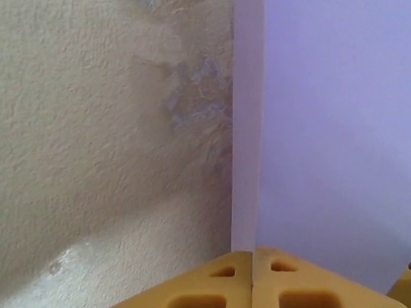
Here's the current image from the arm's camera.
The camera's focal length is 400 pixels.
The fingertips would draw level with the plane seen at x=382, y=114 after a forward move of one inch.
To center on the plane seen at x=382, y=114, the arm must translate right.
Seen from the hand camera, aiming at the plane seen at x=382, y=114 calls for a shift up.
